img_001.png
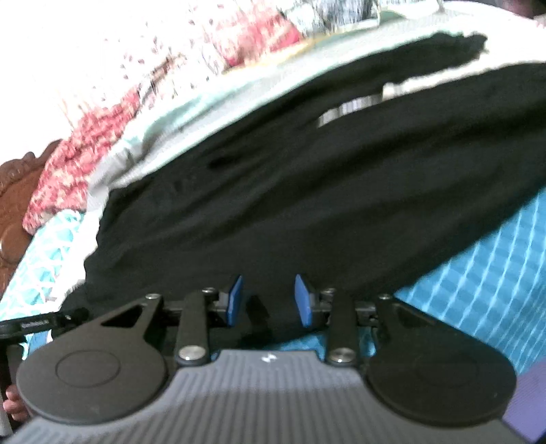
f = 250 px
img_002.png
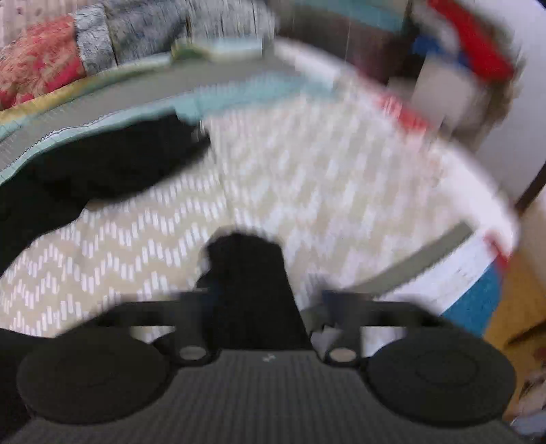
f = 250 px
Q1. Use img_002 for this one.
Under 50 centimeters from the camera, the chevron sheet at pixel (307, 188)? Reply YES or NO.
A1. YES.

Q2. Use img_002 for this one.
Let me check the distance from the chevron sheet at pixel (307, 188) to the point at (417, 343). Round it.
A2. Roughly 21 centimeters.

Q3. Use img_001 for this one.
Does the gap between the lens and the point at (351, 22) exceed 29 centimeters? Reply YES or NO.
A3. YES.

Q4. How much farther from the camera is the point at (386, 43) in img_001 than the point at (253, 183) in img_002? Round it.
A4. 10 centimeters.

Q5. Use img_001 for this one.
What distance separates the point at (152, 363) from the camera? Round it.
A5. Roughly 5 centimeters.

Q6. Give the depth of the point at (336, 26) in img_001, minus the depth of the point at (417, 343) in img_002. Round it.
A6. 46 centimeters.

